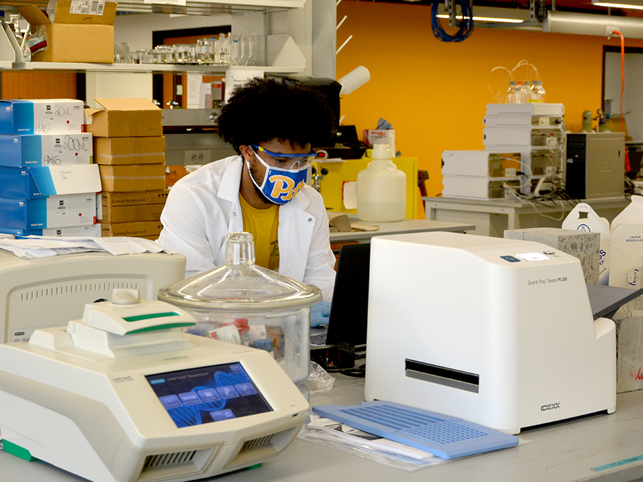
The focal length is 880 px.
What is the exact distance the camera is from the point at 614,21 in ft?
27.1

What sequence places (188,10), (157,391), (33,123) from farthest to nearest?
(188,10) > (33,123) > (157,391)

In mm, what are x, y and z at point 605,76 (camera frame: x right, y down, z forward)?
(3445, -1999, 10771)

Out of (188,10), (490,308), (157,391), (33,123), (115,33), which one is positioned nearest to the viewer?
(157,391)

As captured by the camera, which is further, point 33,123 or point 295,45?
point 295,45

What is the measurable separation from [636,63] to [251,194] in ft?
31.9

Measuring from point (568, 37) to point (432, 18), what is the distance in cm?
335

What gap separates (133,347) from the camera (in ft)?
3.88

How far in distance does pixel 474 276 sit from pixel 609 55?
33.3 feet

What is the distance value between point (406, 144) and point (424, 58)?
35.3 inches

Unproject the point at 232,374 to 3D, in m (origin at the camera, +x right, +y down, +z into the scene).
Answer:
(-0.12, 0.19, 1.22)

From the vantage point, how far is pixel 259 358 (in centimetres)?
126

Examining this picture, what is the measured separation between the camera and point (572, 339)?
152 centimetres

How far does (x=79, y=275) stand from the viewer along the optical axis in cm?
149

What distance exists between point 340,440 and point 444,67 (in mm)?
8082

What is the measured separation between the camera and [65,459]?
1.17 meters

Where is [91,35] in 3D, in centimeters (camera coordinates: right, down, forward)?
(-106, -95, 402)

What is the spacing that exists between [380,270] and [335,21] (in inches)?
146

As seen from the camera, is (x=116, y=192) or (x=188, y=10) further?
(x=188, y=10)

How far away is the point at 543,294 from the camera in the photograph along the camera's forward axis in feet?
4.82

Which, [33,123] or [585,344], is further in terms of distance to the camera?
[33,123]

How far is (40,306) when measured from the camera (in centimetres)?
145

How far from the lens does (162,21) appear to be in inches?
304
